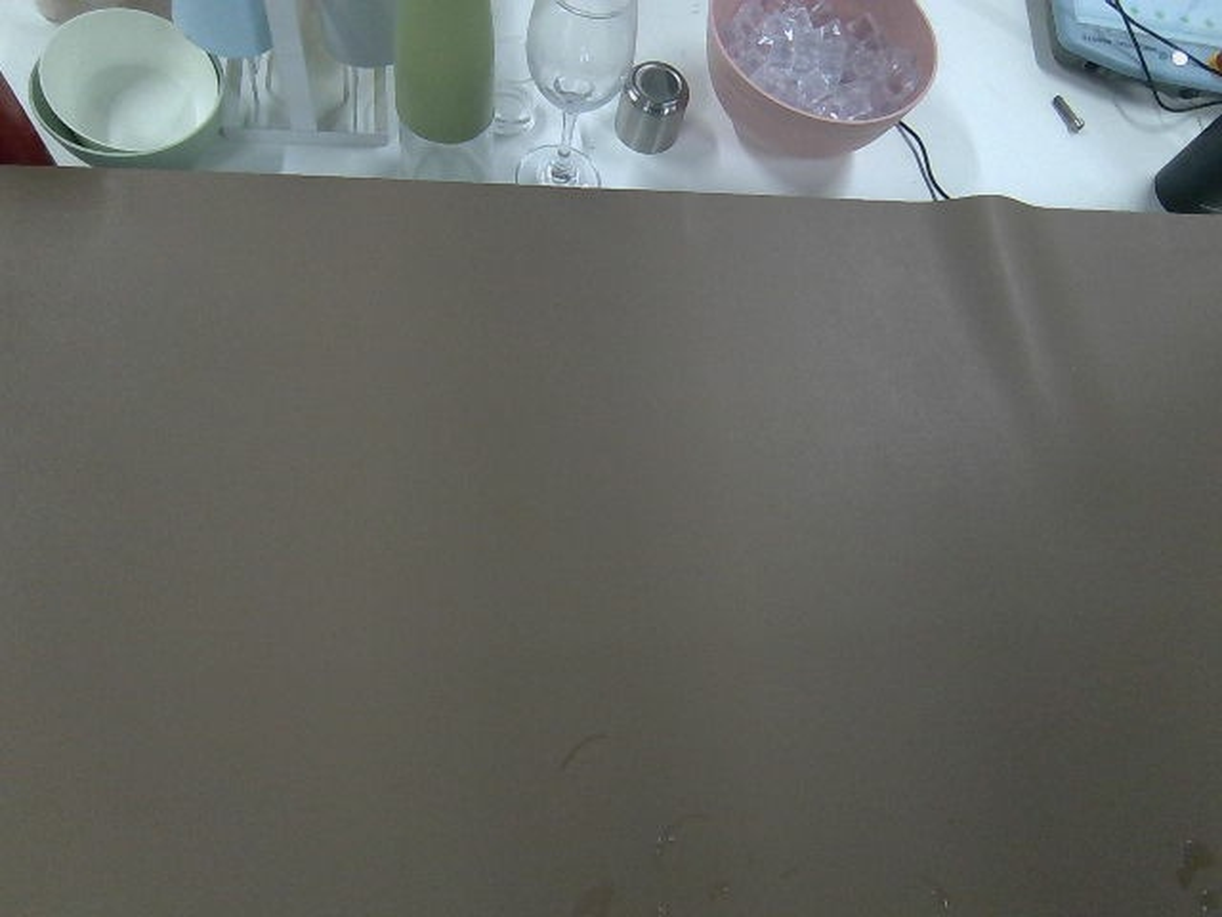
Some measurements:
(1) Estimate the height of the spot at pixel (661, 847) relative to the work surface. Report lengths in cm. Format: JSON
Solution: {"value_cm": 0.0}
